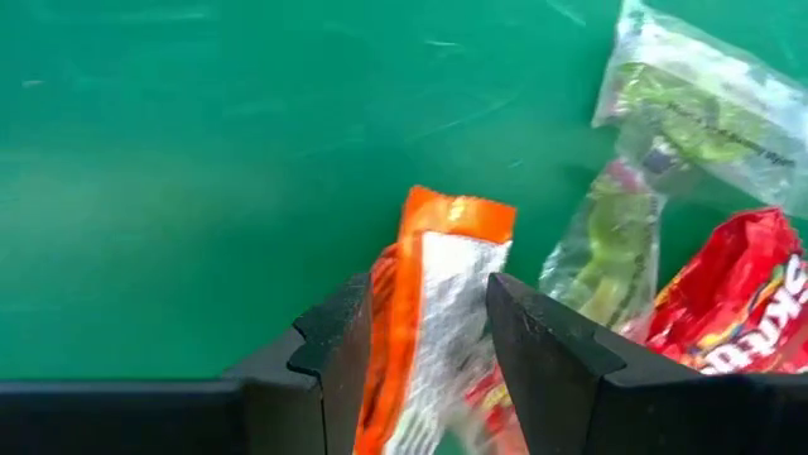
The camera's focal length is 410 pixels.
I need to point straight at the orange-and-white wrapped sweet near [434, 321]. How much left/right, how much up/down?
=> 0.002 m to the left and 0.006 m down.
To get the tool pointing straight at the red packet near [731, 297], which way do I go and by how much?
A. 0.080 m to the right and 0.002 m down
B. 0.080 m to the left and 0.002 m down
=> A
